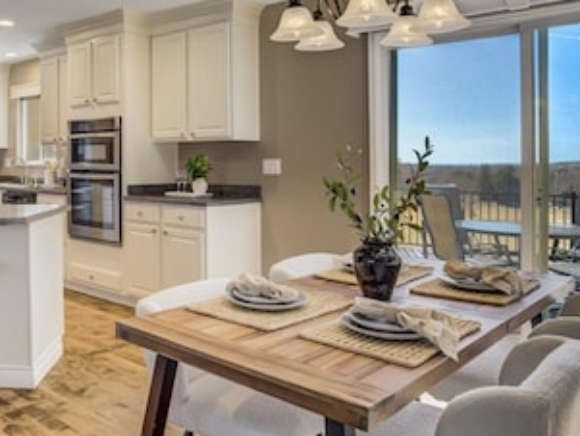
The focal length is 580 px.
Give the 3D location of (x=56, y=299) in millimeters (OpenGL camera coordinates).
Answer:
(-1419, -500, -3361)

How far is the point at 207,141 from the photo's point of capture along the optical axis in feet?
15.8

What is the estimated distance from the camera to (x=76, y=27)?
4694 millimetres

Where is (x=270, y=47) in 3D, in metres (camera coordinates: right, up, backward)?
(-0.16, 1.33, -4.44)

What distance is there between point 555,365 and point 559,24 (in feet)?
8.75

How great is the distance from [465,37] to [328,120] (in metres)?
1.00

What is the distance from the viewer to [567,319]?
205 cm

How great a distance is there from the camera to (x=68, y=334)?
152 inches

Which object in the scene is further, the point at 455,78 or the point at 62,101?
the point at 62,101

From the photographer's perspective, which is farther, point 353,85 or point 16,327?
point 353,85

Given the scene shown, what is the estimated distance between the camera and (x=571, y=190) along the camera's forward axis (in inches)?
141

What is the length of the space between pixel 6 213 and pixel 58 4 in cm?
196

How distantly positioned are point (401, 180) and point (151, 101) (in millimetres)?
2123

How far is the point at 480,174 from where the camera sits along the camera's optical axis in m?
3.82

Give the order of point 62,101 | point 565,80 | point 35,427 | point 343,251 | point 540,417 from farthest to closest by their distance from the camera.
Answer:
point 62,101
point 343,251
point 565,80
point 35,427
point 540,417

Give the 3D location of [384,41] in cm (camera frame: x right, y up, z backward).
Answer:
(36, 70, -234)

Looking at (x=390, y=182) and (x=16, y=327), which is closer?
(x=16, y=327)

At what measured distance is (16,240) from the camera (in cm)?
291

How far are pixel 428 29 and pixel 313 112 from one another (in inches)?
83.9

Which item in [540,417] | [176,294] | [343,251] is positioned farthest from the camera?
[343,251]

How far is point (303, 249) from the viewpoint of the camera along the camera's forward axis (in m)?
4.41

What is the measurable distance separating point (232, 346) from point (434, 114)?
282 centimetres

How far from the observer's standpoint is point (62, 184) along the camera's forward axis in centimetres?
556
